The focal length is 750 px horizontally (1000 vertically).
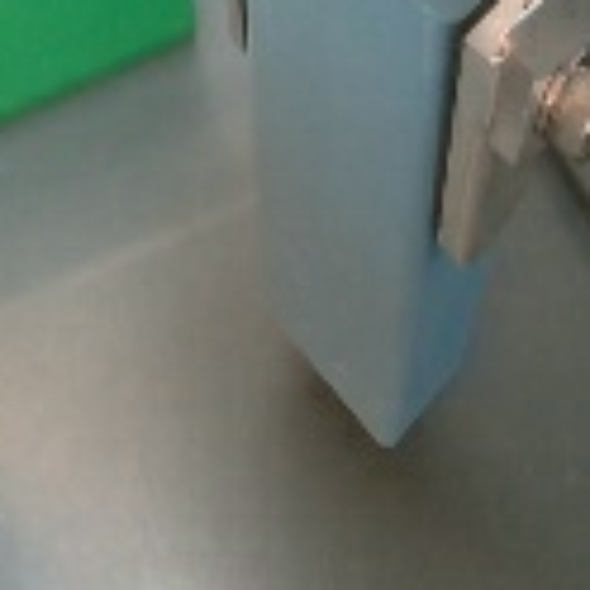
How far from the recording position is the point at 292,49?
0.446ft

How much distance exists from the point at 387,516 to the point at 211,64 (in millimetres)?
146

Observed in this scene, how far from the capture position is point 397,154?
0.13 meters

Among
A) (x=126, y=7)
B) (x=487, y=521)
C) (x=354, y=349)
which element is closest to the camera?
(x=354, y=349)

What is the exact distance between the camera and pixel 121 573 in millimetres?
197

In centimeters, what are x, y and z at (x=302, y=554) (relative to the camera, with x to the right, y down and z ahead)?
(0.2, 5.1, 19.8)

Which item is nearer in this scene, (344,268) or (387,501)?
(344,268)

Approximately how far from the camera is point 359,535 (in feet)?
0.66

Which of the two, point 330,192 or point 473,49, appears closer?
point 473,49

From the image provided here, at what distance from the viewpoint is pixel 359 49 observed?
12.2 cm

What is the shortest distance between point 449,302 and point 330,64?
0.170 ft

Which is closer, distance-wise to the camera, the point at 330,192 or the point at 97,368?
the point at 330,192

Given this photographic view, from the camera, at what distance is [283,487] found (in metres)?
0.21

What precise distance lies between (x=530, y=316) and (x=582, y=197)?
1.59 inches

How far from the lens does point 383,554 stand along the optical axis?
0.20 metres

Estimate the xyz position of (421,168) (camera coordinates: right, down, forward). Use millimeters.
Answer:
(22, -16, 125)

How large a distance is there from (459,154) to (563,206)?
143mm

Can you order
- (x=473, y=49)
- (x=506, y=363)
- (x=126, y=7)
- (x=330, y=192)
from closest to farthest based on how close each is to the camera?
(x=473, y=49) → (x=330, y=192) → (x=506, y=363) → (x=126, y=7)

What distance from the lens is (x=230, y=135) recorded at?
0.26 metres

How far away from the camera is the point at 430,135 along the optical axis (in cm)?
12.0

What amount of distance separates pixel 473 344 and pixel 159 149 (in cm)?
11.9

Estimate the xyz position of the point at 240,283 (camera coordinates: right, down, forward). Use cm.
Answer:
(-1.7, -0.3, 23.6)

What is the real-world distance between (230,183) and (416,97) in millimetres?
143
